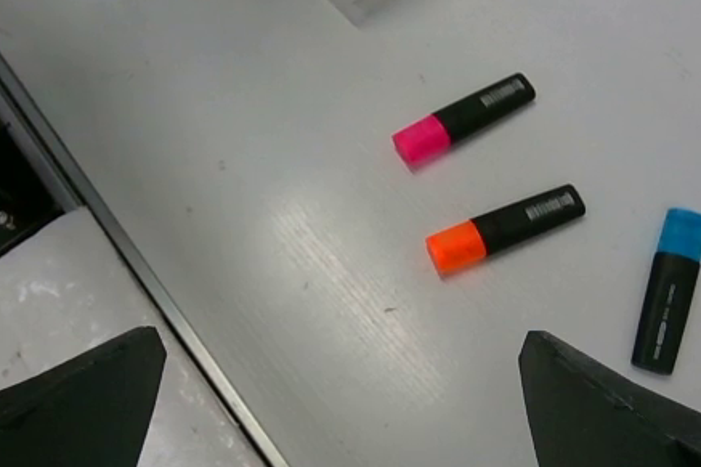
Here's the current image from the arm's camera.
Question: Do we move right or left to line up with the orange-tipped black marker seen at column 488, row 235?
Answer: right

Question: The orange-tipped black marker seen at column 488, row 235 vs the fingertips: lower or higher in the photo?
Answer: higher

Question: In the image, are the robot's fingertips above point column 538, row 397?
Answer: yes

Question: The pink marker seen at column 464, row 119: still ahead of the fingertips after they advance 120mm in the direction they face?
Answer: yes

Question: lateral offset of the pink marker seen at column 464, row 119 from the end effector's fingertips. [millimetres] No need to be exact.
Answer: right by 74mm

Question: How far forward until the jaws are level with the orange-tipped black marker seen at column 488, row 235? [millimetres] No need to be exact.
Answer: 192mm

